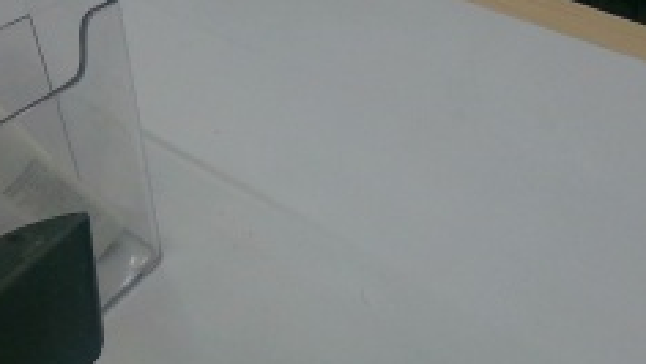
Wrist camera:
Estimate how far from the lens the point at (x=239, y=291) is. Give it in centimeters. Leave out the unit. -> 20.6
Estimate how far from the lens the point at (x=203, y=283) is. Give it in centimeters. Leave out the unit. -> 20.8
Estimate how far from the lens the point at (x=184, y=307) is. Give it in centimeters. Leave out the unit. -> 20.0
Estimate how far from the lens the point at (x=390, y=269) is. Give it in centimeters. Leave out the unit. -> 21.8
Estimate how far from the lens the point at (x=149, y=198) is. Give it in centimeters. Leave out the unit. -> 19.2
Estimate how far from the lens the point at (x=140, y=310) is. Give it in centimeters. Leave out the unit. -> 19.9
